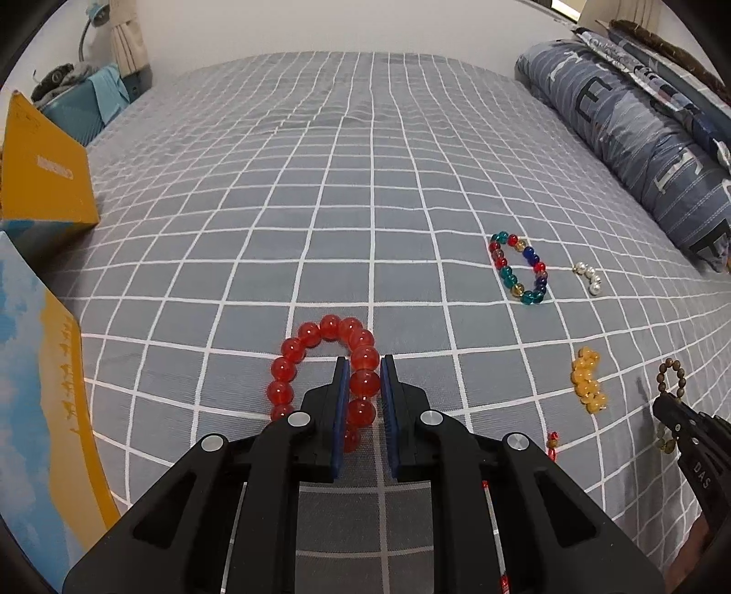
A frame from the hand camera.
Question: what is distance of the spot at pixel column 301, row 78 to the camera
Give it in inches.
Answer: It's 21.7 in away.

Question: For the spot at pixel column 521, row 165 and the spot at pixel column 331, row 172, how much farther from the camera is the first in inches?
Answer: 2.9 in, approximately.

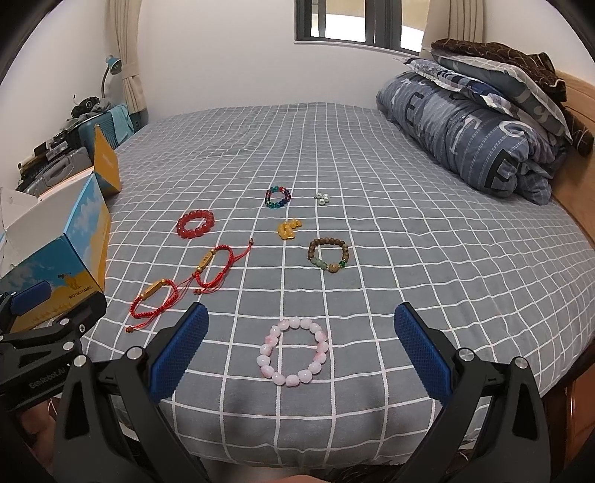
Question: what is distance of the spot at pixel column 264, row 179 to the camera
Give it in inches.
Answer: It's 19.9 in away.

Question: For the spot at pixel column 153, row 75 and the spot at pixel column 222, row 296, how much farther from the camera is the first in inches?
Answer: 24.9 in, approximately.

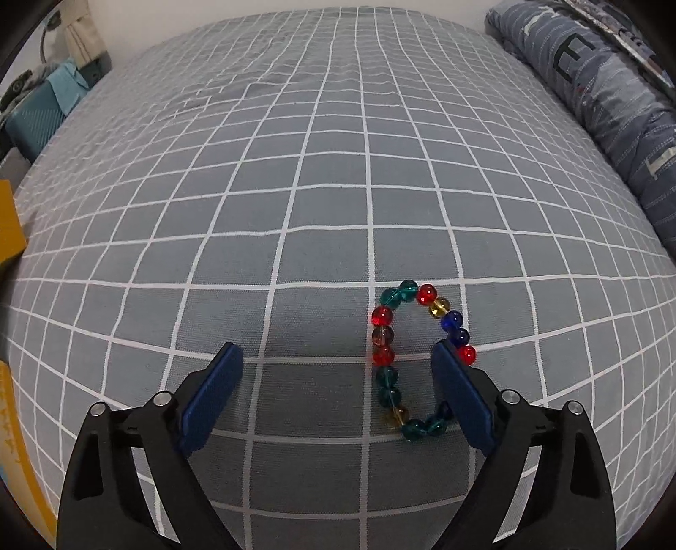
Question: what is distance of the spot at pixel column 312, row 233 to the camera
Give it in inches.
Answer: It's 5.7 in away.

